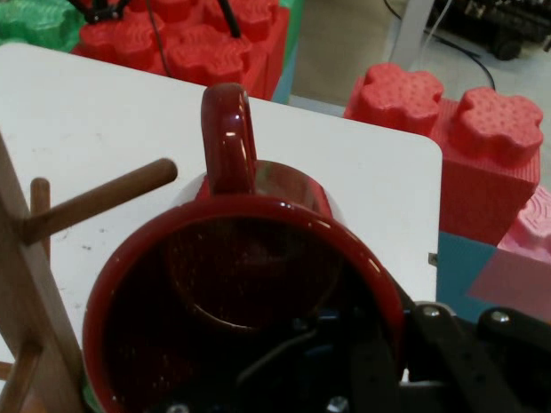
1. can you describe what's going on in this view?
a shiny dark red mug is right in front of the camera, with a wooden rack with pegs on the left. they're at a white table, and there are big red and green toy-like blocks around it. black gripper parts show at the bottom.
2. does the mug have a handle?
yes, it has a handle on it.
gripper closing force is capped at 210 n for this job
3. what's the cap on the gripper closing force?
210 n
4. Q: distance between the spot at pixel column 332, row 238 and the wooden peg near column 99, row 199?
100 millimetres.
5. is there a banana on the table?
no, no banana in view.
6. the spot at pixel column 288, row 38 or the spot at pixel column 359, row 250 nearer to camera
The spot at pixel column 359, row 250.
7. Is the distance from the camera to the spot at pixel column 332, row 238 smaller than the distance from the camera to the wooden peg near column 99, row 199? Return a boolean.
True
